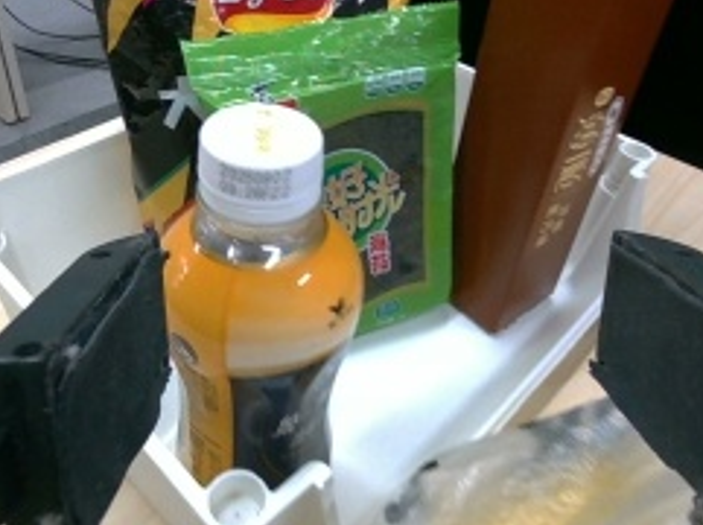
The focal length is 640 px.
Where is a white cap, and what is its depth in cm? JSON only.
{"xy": [261, 138], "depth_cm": 15.1}
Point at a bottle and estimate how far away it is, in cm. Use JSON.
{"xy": [263, 278], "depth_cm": 15.8}
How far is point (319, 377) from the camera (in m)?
0.180
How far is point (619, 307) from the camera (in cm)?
9.6
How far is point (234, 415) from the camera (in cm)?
17.8
